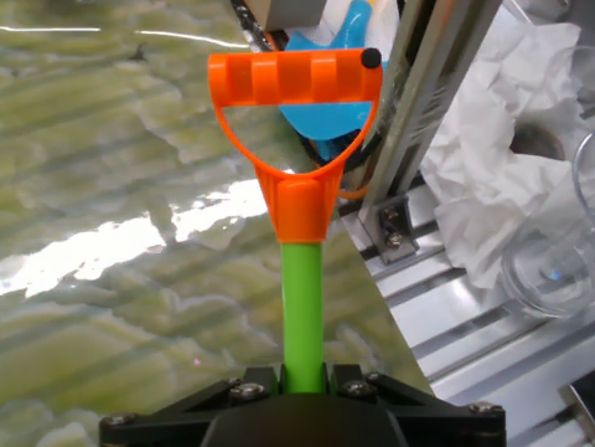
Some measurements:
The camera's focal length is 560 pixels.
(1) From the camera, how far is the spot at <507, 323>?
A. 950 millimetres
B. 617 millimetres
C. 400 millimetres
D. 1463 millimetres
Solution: C. 400 millimetres
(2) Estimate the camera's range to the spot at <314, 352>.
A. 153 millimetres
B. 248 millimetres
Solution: A. 153 millimetres
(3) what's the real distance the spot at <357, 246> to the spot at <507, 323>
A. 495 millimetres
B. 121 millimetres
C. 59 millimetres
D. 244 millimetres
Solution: B. 121 millimetres
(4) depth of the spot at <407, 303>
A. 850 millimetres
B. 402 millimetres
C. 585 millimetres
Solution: B. 402 millimetres
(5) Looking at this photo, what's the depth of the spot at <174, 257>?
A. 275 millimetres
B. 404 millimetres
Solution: B. 404 millimetres
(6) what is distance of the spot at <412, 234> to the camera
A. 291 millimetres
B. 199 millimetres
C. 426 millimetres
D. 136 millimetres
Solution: C. 426 millimetres
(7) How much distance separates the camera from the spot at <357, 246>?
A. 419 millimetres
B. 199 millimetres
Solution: A. 419 millimetres
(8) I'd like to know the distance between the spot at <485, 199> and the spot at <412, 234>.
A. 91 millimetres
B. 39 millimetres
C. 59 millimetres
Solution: C. 59 millimetres
